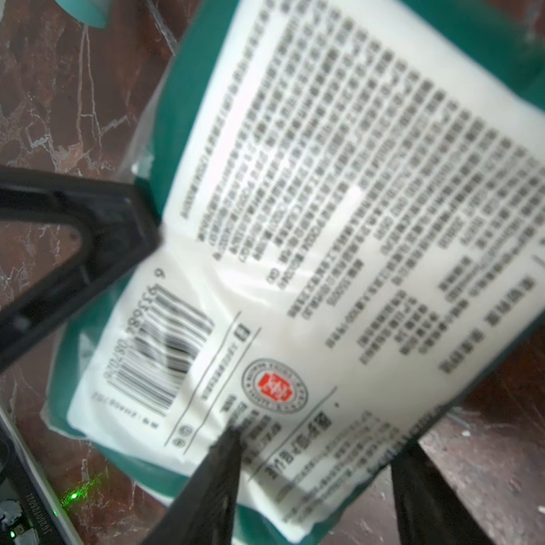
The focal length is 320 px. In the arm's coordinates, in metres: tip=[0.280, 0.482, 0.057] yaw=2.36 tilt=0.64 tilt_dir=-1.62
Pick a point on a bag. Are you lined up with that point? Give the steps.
Bag: at (412, 177)
Going straight down, the gripper lands at: (313, 445)
Gap right in the picture: about 0.032 m
Gap up in the picture: about 0.066 m
Picture right, in the arm's axes = (cos(yaw), sin(yaw)) = (cos(2.36), sin(2.36)) = (-0.710, 0.704)
Picture up, in the arm's axes = (-sin(yaw), cos(yaw)) = (-0.704, -0.710)
Move = gap right * picture right + gap up * picture up = 0.032 * (-0.710, 0.704) + 0.066 * (-0.704, -0.710) = (-0.069, -0.024) m
New position = tip + move = (0.280, 0.482) + (-0.069, -0.024) = (0.211, 0.458) m
Distance to move = sqrt((-0.069)^2 + (-0.024)^2) = 0.073 m
Lined up (within 0.02 m)? 0.073 >= 0.02, so no
